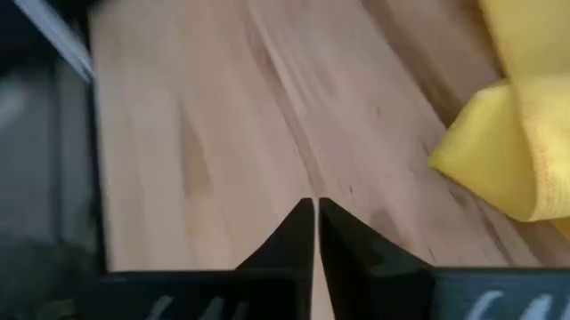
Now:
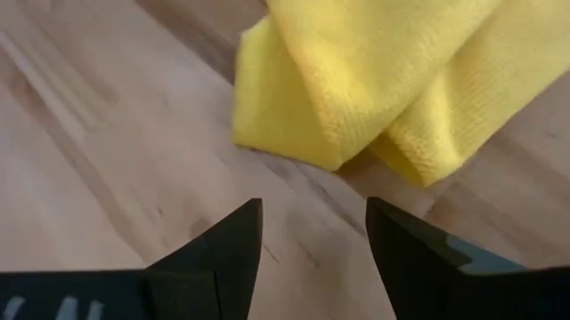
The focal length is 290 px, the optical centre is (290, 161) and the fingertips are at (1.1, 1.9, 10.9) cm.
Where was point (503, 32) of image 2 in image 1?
out of view
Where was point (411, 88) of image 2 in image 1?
out of view
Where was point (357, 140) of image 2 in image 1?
[560, 213]
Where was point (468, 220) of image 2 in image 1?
out of view
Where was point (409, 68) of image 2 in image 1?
out of view
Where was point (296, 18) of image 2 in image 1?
[538, 105]
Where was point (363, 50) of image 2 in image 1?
out of view
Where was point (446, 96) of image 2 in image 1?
out of view
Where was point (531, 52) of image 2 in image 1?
out of view
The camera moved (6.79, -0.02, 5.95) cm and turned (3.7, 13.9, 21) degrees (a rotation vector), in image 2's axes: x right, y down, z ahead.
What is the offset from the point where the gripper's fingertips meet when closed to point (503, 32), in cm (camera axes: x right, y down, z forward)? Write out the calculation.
In image 1: out of view, so can't triangulate
Depth ≈ 10.4 cm
Right of the camera = (x - centre x) * depth / focal length = (503 - 290) * 10.4 / 290 = 7.6 cm
Down from the camera = (y - centre y) * depth / focal length = (32 - 161) * 10.4 / 290 = -4.6 cm
Offset = (right, down, depth) - fingertips = (7.6, -4.6, 10.4) - (1.1, 1.9, 10.9) = (6.5, -6.5, -0.5) cm
Would closing now pinch that exact spot? no
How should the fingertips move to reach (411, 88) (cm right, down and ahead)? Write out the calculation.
In image 1: out of view, so can't triangulate
Depth ≈ 9.5 cm
Right of the camera = (x - centre x) * depth / focal length = (411 - 290) * 9.5 / 290 = 4.0 cm
Down from the camera = (y - centre y) * depth / focal length = (88 - 161) * 9.5 / 290 = -2.4 cm
Offset = (right, down, depth) - fingertips = (4.0, -2.4, 9.5) - (1.1, 1.9, 10.9) = (2.9, -4.3, -1.4) cm
Would closing now pinch that exact spot? no
